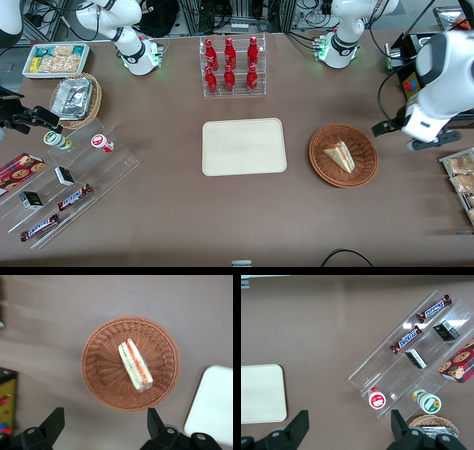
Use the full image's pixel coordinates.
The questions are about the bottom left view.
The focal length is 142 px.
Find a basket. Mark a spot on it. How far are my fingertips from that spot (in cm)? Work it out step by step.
Where the fingertips would meet: at (106, 409), depth ≈ 16.3 cm
Basket: at (98, 385), depth ≈ 47.0 cm
Ahead = object depth - fingertip depth = 47.0 - 16.3 = 30.7 cm
Right of the fingertips ≈ -5.1 cm
Down from the fingertips ≈ 1.6 cm
Total distance = √(ahead² + right² + down²) = √(30.7² + (-5.1)² + 1.6²) = 31.2 cm
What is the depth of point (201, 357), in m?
0.452
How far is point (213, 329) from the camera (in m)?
0.431
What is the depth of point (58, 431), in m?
0.133
